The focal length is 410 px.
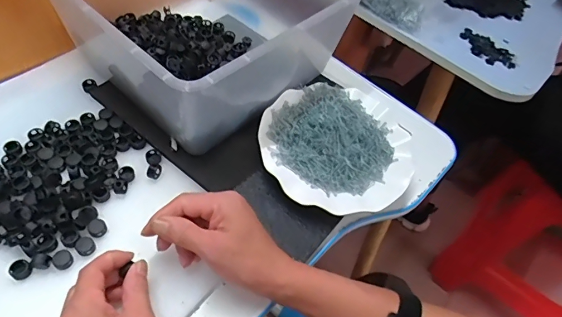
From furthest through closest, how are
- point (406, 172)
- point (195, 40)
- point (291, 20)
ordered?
point (291, 20) > point (195, 40) > point (406, 172)

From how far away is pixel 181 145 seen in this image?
473 mm

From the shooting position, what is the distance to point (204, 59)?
0.548 metres

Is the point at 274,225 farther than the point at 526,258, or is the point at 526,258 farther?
the point at 526,258

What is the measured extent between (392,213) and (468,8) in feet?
1.316

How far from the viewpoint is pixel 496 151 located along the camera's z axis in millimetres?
970

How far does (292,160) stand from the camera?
475 mm

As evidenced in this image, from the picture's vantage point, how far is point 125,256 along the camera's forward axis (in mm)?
369

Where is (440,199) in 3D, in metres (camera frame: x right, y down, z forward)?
(0.521, 0.134, 1.345)

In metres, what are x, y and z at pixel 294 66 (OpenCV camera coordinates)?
(0.017, -0.118, 0.530)

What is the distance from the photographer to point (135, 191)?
45.3 centimetres

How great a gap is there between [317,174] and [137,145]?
213 mm

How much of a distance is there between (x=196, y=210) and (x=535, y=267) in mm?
1260

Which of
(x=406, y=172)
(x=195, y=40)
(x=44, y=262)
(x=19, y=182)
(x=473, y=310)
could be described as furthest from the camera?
(x=473, y=310)

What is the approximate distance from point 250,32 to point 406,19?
9.11 inches

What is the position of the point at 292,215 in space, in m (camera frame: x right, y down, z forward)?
(0.013, 0.062, 0.449)

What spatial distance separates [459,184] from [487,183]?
0.262 ft

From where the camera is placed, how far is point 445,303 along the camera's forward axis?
3.820 feet

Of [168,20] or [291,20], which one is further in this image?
[291,20]

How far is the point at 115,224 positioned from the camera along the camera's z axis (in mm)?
426

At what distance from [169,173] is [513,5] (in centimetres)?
62.9

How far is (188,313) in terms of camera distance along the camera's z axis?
38.6cm

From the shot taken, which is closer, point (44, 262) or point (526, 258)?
point (44, 262)
